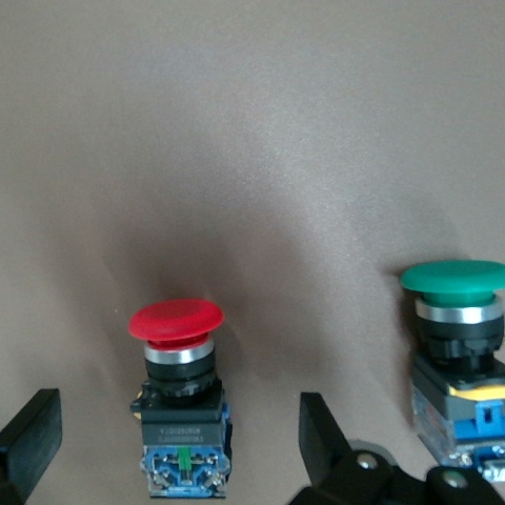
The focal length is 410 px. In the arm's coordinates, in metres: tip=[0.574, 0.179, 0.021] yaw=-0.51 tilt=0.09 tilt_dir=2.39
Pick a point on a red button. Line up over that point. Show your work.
Red button: pixel (177, 394)
Spot straight below the gripper: (184, 402)
Error right in the image ~ -0.002 m
Error up in the image ~ 0.005 m
Image right, in the arm's axes = (cos(yaw), sin(yaw)) = (cos(-0.51), sin(-0.51)) = (0.873, -0.488)
Image up, in the arm's axes = (-sin(yaw), cos(yaw)) = (0.488, 0.873)
Move = error right * image right + error up * image up = -0.002 * (0.873, -0.488) + 0.005 * (0.488, 0.873) = (0.001, 0.005) m
Goal = tip + move = (0.574, 0.179) + (0.001, 0.005) = (0.575, 0.184) m
Length of the move = sqrt(0.001**2 + 0.005**2) = 0.005 m
Lined up to begin with (within 0.02 m)? 0.005 < 0.02, so yes
